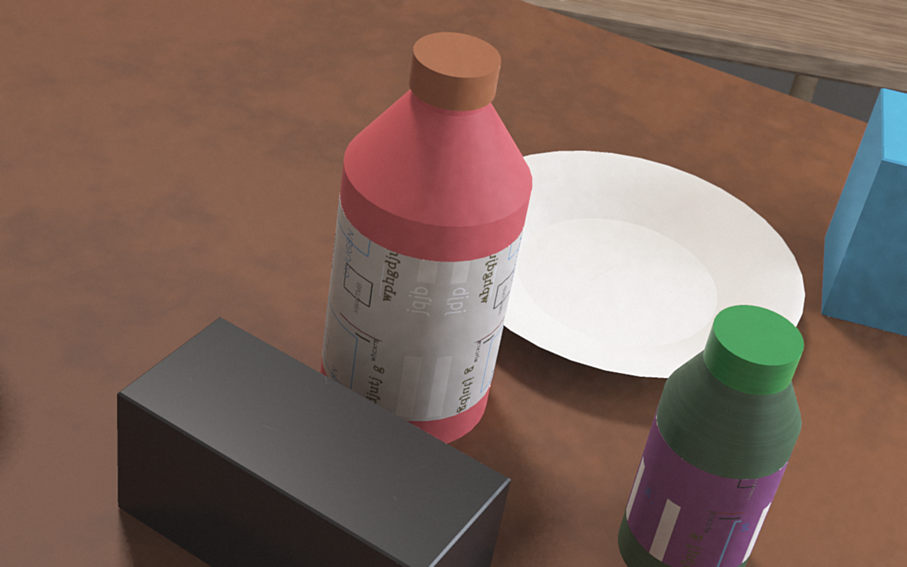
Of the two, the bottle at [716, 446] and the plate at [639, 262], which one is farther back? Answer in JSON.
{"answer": "plate"}
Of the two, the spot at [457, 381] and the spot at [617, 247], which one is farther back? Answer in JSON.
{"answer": "spot at [617, 247]"}
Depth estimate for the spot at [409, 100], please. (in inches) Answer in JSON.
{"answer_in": 19.2}
